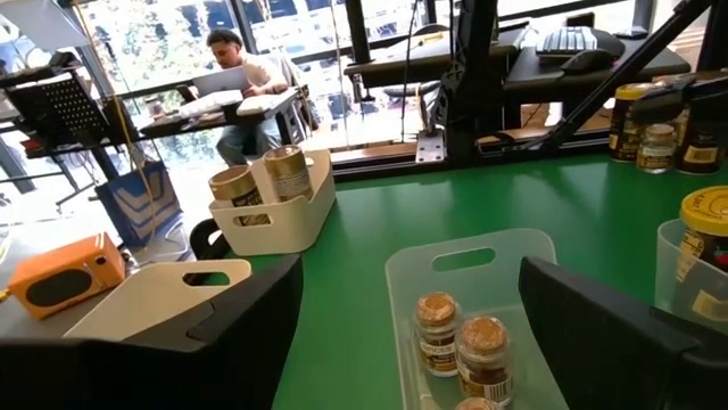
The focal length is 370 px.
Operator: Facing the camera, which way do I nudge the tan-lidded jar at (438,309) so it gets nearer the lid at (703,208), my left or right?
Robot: Left
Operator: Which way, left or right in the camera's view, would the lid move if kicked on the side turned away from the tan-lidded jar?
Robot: Left
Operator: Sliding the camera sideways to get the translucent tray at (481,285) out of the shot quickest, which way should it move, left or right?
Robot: Left
